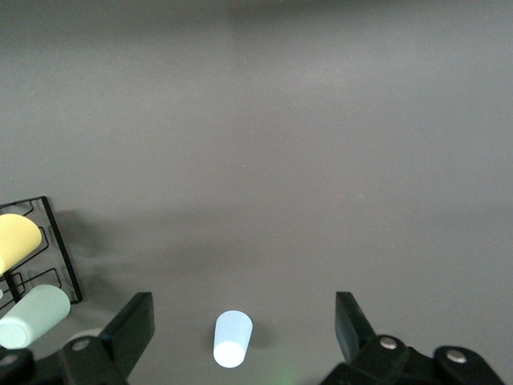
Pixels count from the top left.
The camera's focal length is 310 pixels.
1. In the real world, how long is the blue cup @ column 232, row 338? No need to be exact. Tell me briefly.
close to 10 cm
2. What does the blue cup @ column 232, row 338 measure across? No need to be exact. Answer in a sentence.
That'd be about 7 cm.
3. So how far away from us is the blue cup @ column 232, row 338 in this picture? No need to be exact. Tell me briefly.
56 cm, roughly.
